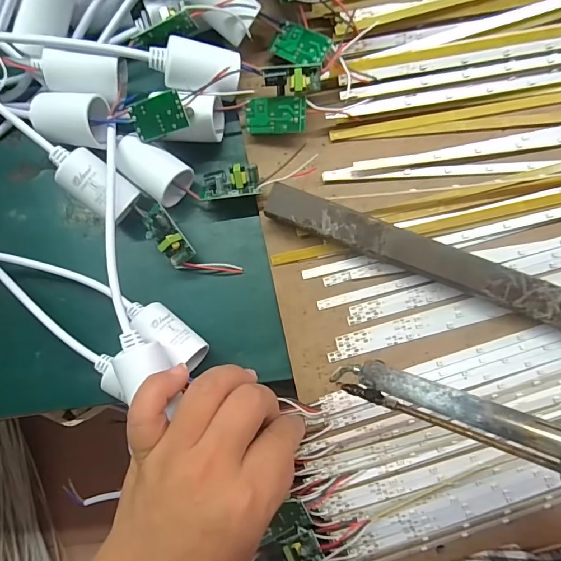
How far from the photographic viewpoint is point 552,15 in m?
0.259

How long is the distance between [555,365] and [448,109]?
0.562ft

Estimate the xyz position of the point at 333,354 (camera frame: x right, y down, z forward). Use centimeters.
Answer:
(3.3, 4.7, 25.3)

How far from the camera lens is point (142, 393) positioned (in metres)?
0.191

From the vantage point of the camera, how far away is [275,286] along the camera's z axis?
262 mm

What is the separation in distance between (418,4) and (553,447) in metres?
0.254

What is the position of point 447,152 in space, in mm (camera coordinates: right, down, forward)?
(103, -79, 264)

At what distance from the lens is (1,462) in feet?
3.027

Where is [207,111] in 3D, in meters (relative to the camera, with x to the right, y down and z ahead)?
(-0.044, -0.100, 0.251)

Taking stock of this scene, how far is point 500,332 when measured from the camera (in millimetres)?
253

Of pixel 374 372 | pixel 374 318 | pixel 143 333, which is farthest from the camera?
pixel 374 318

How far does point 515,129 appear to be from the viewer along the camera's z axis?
26.9 cm

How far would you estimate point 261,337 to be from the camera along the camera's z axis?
26.0 cm

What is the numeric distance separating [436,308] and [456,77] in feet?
0.469

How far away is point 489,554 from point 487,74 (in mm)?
276

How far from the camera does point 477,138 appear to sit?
27.0cm

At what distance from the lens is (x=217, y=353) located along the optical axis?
0.261 metres

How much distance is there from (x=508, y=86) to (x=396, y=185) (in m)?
0.088

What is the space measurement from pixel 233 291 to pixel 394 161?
0.131 m

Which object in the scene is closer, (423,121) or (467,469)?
(467,469)

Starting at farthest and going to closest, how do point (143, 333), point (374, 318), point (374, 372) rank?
1. point (374, 318)
2. point (143, 333)
3. point (374, 372)
